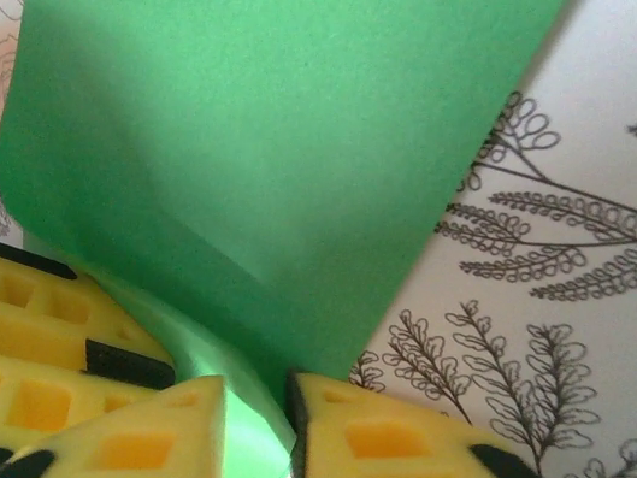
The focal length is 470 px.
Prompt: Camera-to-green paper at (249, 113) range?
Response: 8.1 centimetres

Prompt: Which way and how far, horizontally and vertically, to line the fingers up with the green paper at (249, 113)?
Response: left 0.2 centimetres, then up 5.3 centimetres

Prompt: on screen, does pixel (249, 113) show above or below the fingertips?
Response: above

